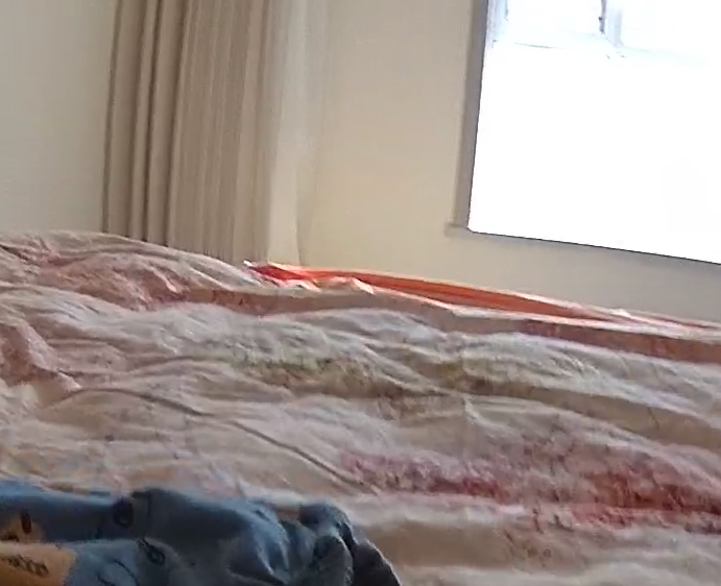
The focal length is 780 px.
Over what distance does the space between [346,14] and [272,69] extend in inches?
14.78

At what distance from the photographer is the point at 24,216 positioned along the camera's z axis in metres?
2.456

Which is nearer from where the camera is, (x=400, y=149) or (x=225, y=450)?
(x=225, y=450)

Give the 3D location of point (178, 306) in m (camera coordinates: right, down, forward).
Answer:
(-0.171, 0.009, 0.725)

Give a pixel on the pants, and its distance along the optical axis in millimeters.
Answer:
(11, 583), 183 millimeters

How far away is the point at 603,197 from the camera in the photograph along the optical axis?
3345mm

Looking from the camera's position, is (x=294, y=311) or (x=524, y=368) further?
(x=294, y=311)

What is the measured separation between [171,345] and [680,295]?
2538mm

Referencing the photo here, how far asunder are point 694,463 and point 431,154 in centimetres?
255.1

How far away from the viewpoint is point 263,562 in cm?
20.5

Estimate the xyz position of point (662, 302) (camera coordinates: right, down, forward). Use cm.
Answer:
(111.5, 1.2, 276.4)

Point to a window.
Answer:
(648, 62)

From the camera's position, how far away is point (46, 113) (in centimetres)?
250.5

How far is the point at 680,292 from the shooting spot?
274.8 centimetres

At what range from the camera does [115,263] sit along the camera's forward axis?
78.4cm

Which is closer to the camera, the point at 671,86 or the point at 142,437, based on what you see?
the point at 142,437

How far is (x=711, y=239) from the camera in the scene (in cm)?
330.9

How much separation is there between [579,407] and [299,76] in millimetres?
2513

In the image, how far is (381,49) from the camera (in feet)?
9.439
